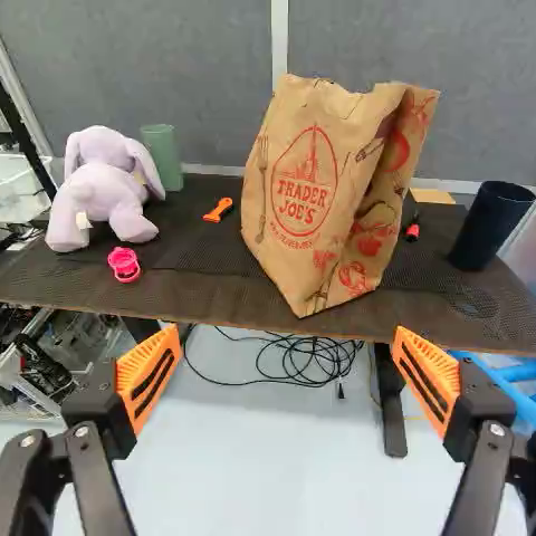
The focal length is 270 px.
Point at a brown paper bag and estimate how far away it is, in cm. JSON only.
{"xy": [312, 195], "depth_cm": 44.9}
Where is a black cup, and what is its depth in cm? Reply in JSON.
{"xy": [487, 226], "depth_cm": 48.8}
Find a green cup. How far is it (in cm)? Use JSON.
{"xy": [162, 158], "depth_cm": 73.8}
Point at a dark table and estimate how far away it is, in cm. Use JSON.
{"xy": [188, 262], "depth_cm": 56.7}
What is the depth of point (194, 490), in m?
0.784
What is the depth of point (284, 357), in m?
1.123
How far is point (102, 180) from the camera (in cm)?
55.6
